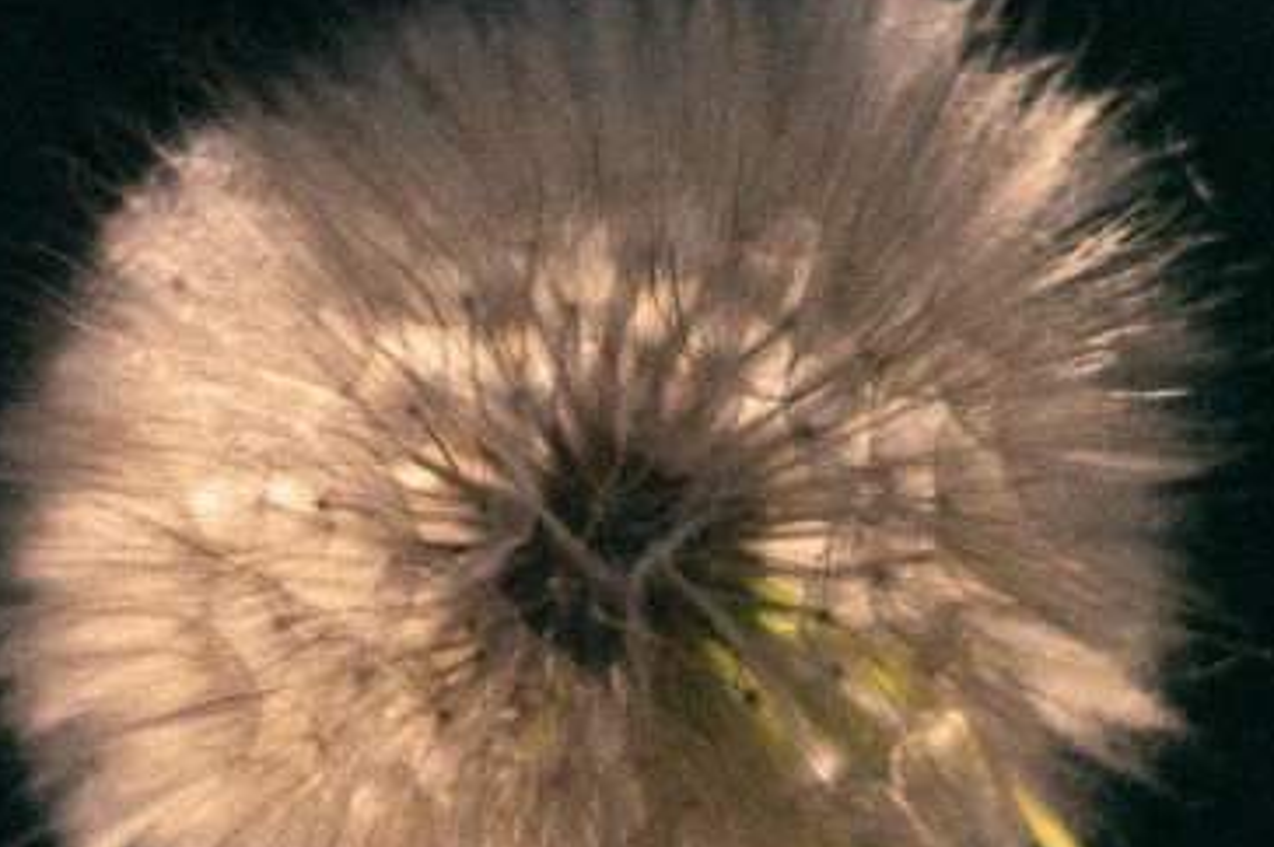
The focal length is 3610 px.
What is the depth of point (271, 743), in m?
0.11
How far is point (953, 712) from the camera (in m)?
0.12
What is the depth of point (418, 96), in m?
0.12
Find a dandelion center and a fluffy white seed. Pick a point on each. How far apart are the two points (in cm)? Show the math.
Dandelion center: pixel (617, 551), depth ≈ 11.2 cm
Fluffy white seed: pixel (596, 484), depth ≈ 11.3 cm
Difference in the image plane ≈ 0.2 cm
Depth difference = 11.3 − 11.2 = 0.1 cm
Straight-line distance = √(difference in the image plane² + depth difference²) = √(0.2² + 0.1²) = 0.2 cm
